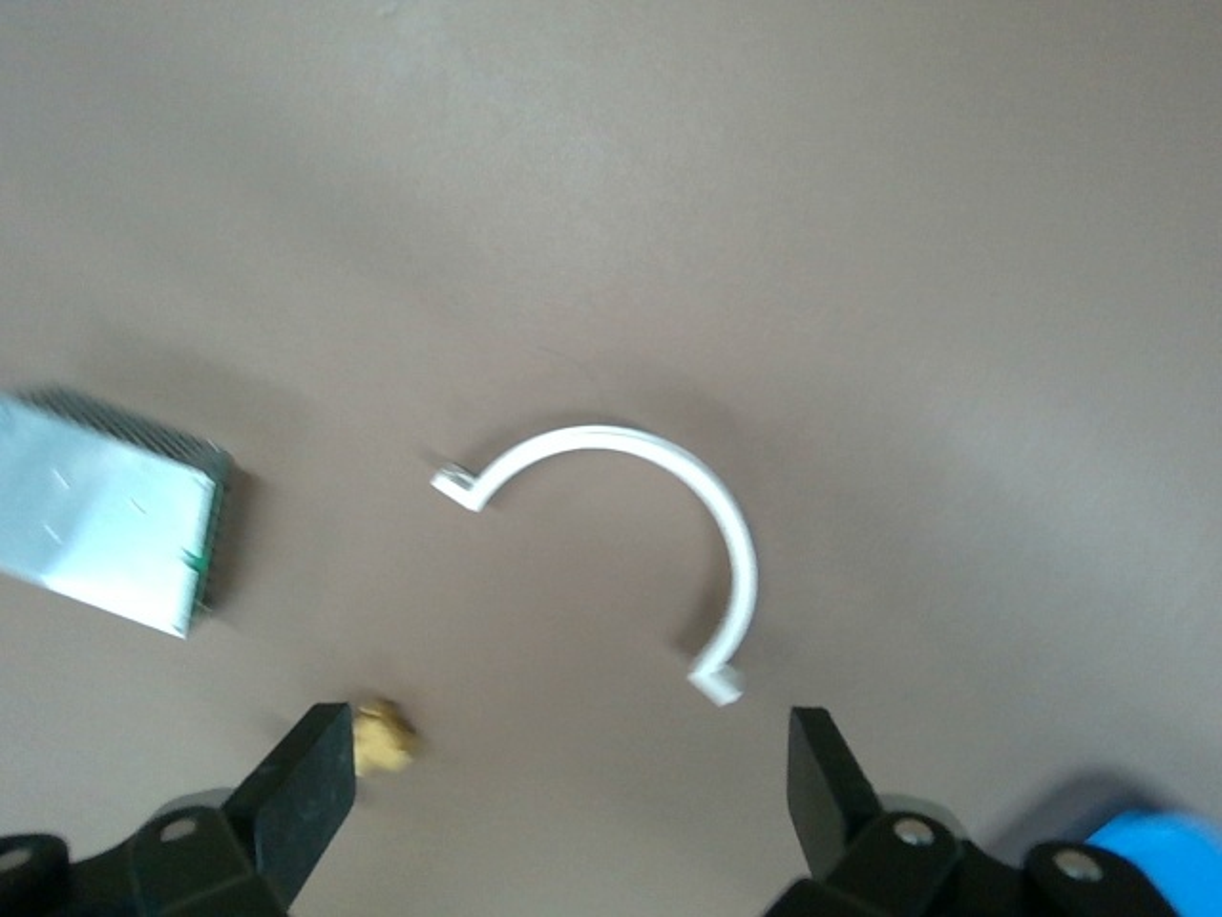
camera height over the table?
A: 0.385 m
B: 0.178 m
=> A
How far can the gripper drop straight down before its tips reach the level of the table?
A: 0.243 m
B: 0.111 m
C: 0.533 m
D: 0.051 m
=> A
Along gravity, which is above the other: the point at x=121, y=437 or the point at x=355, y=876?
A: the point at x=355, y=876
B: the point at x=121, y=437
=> B
